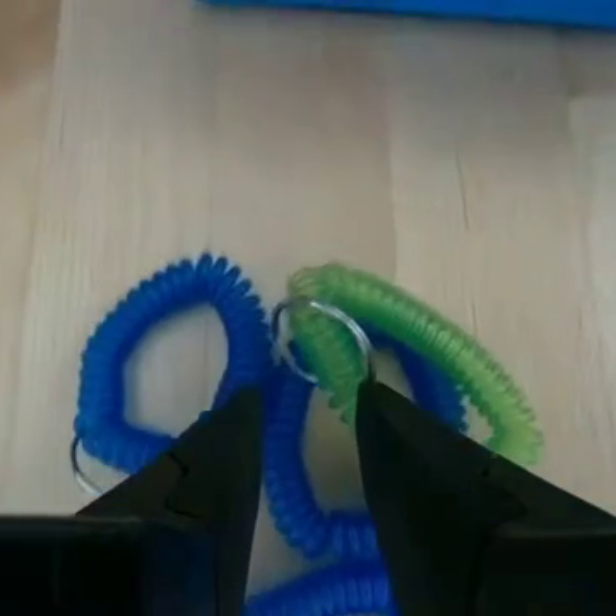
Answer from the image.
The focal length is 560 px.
how much sideways and how much vertical for the gripper to target the blue coiled plastic spring keychain at (344, 589)
(Unit: cm) Tell me briefly. Shift 1.1 cm to the right and 3.7 cm down.
Need depth of the blue coiled plastic spring keychain at (344, 589) from the camera. (Unit: cm) Tell me briefly. About 11.4 cm from the camera.
